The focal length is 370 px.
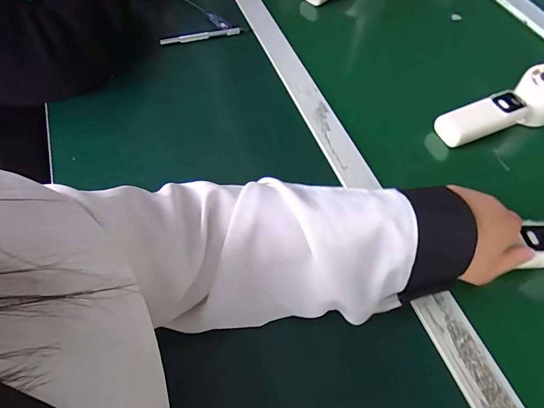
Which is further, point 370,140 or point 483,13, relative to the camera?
point 370,140

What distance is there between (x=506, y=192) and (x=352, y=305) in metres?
0.59

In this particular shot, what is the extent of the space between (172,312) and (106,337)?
10.0 centimetres

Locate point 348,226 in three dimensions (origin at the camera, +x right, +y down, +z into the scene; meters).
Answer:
(0.059, 0.017, 0.292)

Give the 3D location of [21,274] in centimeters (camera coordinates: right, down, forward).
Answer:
(-11.3, 3.2, 16.4)

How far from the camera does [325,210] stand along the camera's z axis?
297 mm

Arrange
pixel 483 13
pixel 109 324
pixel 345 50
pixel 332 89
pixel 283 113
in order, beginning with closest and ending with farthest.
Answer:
pixel 109 324 < pixel 283 113 < pixel 483 13 < pixel 345 50 < pixel 332 89

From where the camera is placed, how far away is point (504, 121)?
455 millimetres

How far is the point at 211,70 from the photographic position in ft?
1.90

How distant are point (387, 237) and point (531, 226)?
0.579 feet

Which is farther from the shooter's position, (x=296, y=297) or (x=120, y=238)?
(x=296, y=297)

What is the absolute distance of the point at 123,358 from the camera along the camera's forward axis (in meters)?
0.20

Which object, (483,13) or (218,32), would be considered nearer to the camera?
(218,32)

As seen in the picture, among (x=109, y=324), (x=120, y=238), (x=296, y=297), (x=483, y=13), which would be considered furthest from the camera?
(x=483, y=13)

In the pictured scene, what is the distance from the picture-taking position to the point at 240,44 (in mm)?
571

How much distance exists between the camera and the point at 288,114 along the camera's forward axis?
67.3cm

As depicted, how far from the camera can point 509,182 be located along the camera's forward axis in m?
0.72

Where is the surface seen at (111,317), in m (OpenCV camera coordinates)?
(-0.086, 0.061, 0.196)

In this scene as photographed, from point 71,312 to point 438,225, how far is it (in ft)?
0.86

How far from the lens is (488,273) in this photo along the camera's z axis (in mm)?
328

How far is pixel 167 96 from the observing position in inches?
22.67

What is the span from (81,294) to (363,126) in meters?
1.32

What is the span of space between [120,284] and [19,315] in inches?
2.13
